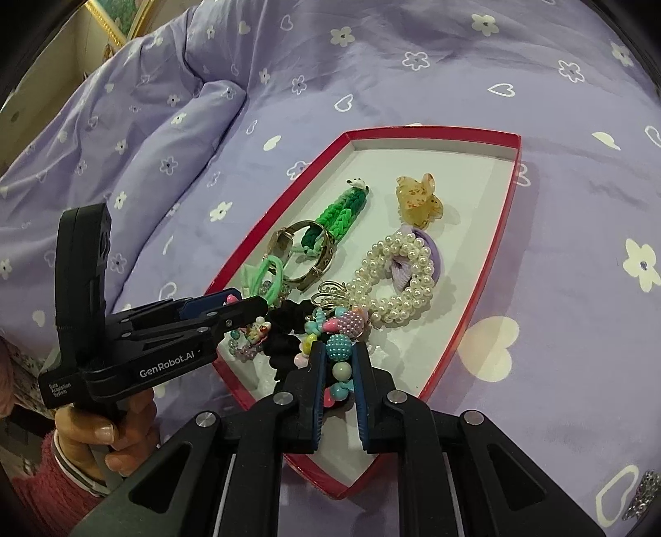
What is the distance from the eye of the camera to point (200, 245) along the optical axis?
1.065 feet

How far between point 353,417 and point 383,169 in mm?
229

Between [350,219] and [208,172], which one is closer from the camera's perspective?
[350,219]

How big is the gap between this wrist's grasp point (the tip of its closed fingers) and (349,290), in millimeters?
51

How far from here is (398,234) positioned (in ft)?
0.500

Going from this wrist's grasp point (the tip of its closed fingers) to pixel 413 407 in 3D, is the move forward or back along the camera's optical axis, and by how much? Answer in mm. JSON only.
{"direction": "back", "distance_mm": 58}

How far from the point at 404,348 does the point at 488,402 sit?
5.9 cm

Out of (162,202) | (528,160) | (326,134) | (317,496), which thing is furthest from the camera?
(162,202)

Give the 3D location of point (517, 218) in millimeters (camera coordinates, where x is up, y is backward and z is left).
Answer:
(47, -146, -132)

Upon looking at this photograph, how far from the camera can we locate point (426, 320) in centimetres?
14.4

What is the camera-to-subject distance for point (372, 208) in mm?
220

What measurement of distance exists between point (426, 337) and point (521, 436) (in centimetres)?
8.1

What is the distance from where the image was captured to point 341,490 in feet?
0.301

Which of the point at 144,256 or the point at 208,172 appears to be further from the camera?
the point at 208,172

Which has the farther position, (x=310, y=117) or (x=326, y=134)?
(x=310, y=117)

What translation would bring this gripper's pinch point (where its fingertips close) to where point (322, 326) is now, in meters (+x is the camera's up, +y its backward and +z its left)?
(0.011, -0.017, 0.009)

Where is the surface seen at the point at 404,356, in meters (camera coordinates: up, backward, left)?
(-0.042, -0.139, -0.039)

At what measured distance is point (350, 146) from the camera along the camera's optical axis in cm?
29.0

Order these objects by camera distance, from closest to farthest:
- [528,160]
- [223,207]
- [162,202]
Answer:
[528,160] < [223,207] < [162,202]

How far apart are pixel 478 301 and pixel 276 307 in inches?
5.31

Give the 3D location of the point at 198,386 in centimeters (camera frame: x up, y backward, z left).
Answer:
(-9.2, -18.9, 12.2)

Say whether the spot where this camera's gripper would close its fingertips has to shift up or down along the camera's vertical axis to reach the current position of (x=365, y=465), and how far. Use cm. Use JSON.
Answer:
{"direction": "down", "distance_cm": 6.2}

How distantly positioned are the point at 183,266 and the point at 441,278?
330 millimetres

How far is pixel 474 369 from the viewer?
4.48 inches

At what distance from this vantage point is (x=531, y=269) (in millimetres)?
124

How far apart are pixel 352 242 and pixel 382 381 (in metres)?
0.138

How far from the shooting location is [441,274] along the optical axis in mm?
156
